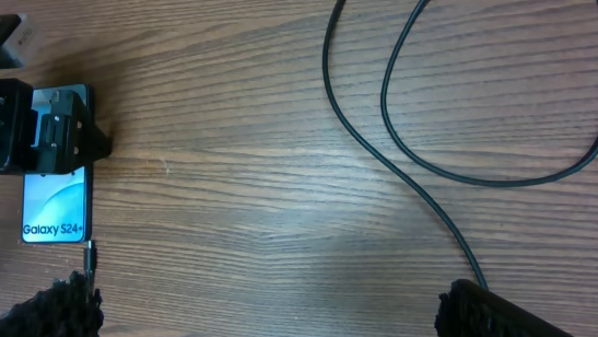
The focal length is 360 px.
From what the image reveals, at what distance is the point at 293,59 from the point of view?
1.034 ft

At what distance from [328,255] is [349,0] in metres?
0.221

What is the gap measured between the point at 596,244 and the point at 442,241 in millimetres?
104

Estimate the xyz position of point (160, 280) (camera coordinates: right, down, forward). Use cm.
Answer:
(-12.6, 10.2, 31.5)

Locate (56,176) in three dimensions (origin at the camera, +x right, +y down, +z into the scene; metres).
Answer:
(-0.237, 0.008, 0.330)

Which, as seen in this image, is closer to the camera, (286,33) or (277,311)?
(277,311)

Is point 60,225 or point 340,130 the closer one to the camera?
point 340,130

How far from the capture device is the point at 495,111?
0.939ft

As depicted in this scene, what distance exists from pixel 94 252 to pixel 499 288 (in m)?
0.350

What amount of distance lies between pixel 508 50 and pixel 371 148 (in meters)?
0.133

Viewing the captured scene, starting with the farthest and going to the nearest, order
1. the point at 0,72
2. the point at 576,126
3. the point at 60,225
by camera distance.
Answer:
the point at 0,72 → the point at 60,225 → the point at 576,126

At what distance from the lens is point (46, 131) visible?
25.8 cm

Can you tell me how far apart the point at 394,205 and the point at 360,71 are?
0.115m

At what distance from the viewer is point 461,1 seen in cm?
29.8

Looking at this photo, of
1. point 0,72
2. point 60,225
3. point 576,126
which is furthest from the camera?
point 0,72

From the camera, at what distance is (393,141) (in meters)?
0.296

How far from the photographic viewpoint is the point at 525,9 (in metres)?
0.290

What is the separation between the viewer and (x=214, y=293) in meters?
0.306

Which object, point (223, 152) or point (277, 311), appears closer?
point (277, 311)

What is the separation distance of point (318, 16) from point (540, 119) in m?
0.196

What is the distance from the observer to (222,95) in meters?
0.322

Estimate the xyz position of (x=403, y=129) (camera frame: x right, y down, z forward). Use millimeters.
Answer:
(85, -32, 295)

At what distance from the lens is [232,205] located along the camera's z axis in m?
0.311
